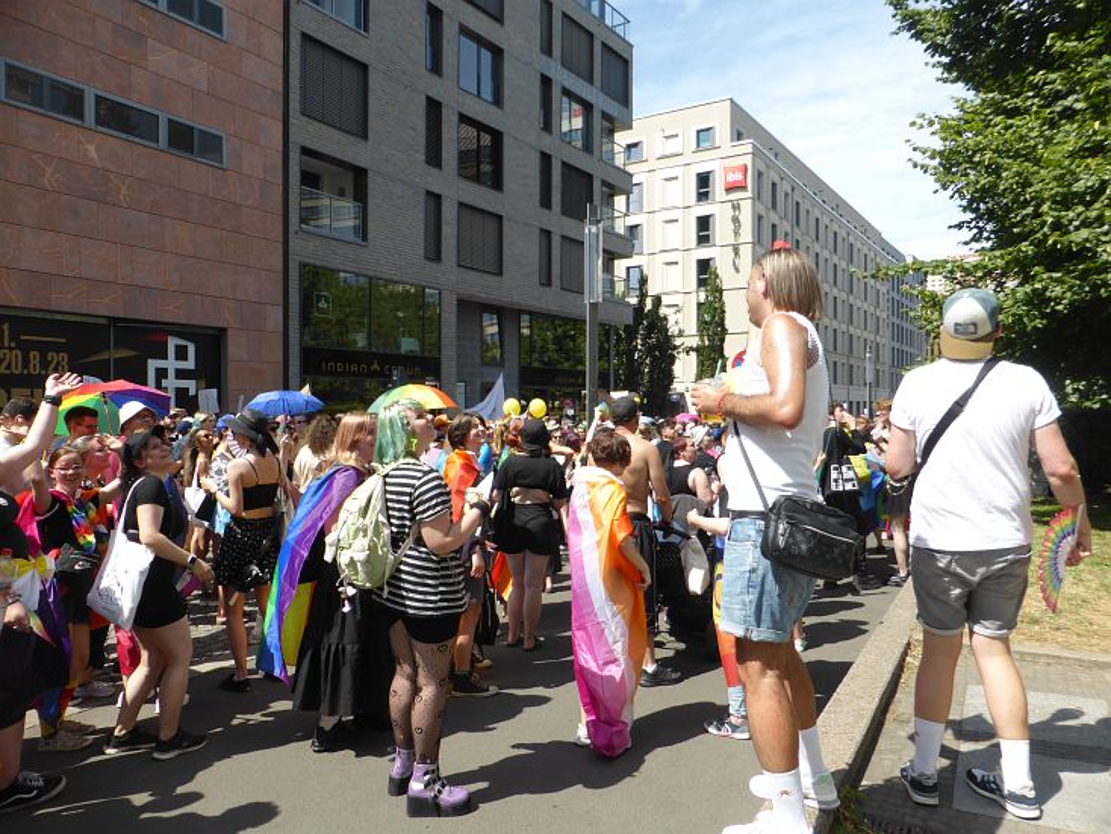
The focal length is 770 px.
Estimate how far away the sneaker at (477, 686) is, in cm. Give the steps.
Edges: (451, 687), (497, 688)
True size parallel to the image plane ≈ 28.1 cm
Size in the image = √((497 − 451)² + (688 − 687)²) = 46 px
Depth = focal length × true size ÷ size in the image = 770 × 28.1 ÷ 46 = 470.4 cm
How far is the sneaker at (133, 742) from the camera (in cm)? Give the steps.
Edges: (104, 745), (156, 737)
True size parallel to the image plane ≈ 25.8 cm
Size in the image = √((156 − 104)² + (745 − 737)²) = 53 px
Depth = focal length × true size ÷ size in the image = 770 × 25.8 ÷ 53 = 374.8 cm
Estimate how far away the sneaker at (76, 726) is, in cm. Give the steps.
Edges: (59, 724), (96, 731)
True size parallel to the image plane ≈ 19.5 cm
Size in the image = √((96 − 59)² + (731 − 724)²) = 38 px
Depth = focal length × true size ÷ size in the image = 770 × 19.5 ÷ 38 = 395.1 cm
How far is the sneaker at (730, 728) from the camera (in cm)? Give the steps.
Edges: (705, 724), (750, 732)
True size parallel to the image plane ≈ 24.0 cm
Size in the image = √((750 − 705)² + (732 − 724)²) = 46 px
Depth = focal length × true size ÷ size in the image = 770 × 24.0 ÷ 46 = 401.7 cm
